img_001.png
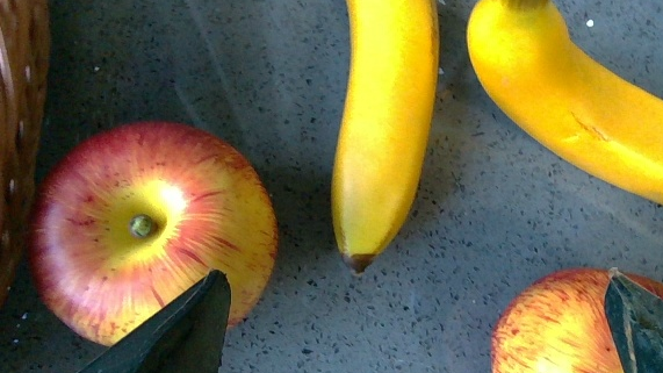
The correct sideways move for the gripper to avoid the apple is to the right.
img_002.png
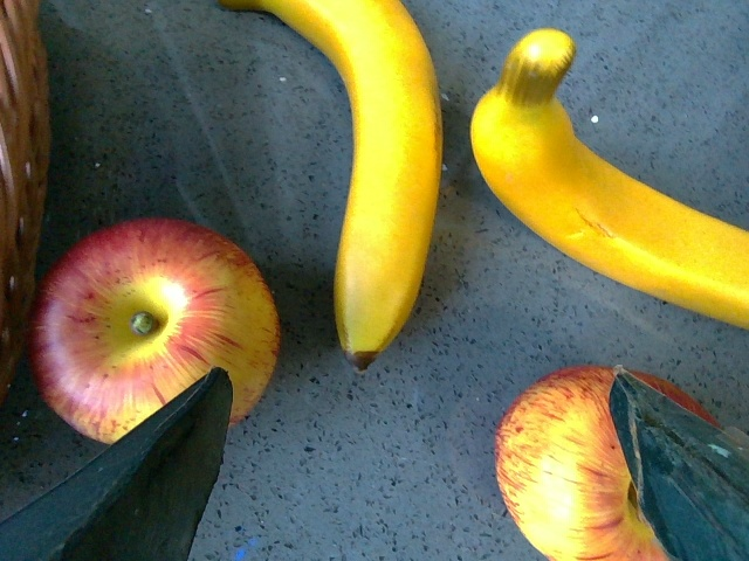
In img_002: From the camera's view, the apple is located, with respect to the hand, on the left.
